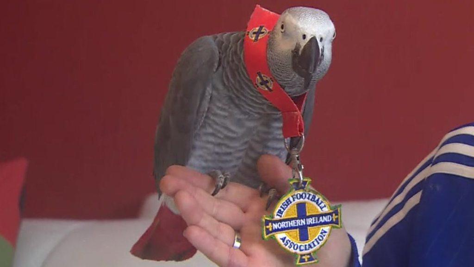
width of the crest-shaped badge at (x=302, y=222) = 0.06 m
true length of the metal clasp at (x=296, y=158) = 0.04 m
